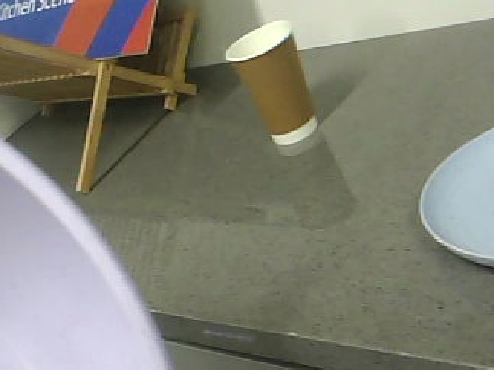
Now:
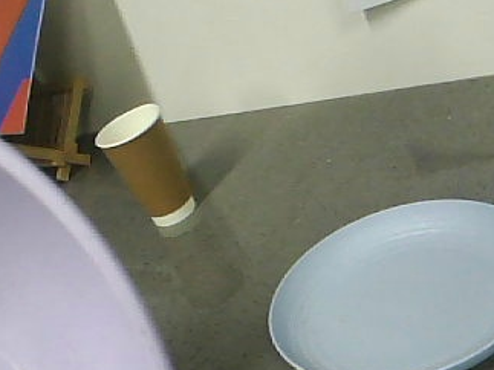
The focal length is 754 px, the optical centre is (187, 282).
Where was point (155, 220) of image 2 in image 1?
[275, 139]
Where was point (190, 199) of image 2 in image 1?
[313, 117]
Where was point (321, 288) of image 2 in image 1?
[468, 186]
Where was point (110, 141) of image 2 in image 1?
[243, 54]
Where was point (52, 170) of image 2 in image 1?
[160, 99]
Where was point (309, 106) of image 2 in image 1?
[429, 32]
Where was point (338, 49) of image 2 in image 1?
out of view
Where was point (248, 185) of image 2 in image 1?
[372, 105]
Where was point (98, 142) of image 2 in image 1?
[229, 56]
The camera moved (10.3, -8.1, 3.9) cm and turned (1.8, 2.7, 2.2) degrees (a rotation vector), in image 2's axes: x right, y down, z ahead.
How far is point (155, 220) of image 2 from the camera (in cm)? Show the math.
Match in image 1: (275, 139)
Lens distortion: small
With the camera's turn undone = (275, 139) rotated by (-1.8, -2.7, -2.2) degrees = (234, 161)
Parallax in x = 234 - 155 = 79 px
Pixels from centre = 234 - 187 = 47 px
Depth = (focal length · move right - pixels from centre · move ahead) / parallax = (754 · 10.3 - 47 · 3.9) / 79 = (7766.2 - 183.3) / 79 = 7582.9 / 79 = 96.0 cm
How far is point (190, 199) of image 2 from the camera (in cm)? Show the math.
Match in image 1: (313, 117)
Lens distortion: small
With the camera's turn undone = (313, 117) rotated by (-1.8, -2.7, -2.2) degrees = (270, 139)
Parallax in x = 270 - 190 = 80 px
Pixels from centre = 270 - 187 = 83 px
Depth = (focal length · move right - pixels from centre · move ahead) / parallax = (754 · 10.3 - 83 · 3.9) / 80 = (7766.2 - 323.7) / 80 = 7442.5 / 80 = 93.0 cm
